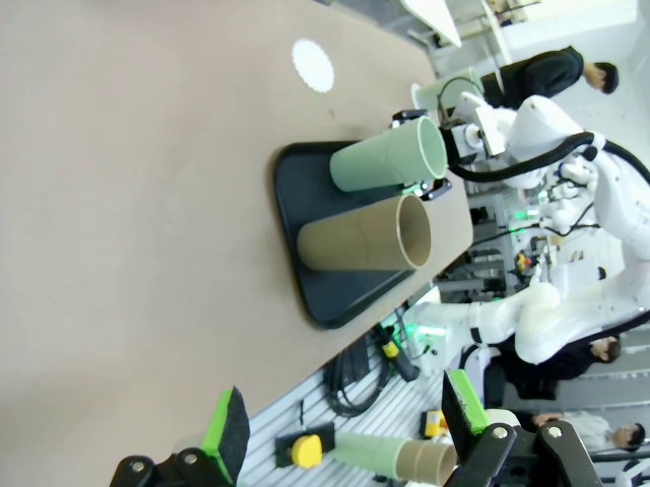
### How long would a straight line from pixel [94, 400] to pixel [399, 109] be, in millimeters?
770 mm

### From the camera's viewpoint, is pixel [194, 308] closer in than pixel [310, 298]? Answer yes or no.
Yes

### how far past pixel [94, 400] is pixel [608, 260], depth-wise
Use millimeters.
2534 mm

